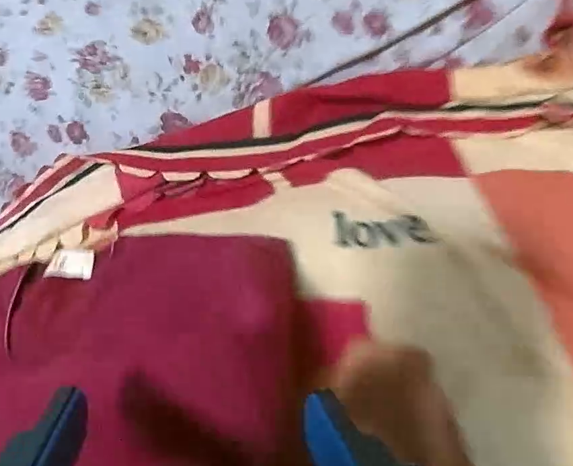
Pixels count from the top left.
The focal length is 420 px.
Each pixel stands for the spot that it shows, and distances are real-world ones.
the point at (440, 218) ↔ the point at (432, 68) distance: 131 millimetres
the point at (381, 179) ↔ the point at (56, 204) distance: 274 millimetres
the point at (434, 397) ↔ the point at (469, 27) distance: 253 millimetres
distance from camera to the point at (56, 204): 328 millimetres
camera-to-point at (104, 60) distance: 291 millimetres
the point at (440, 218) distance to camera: 205 millimetres
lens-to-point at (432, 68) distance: 270 millimetres
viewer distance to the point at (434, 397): 145 millimetres
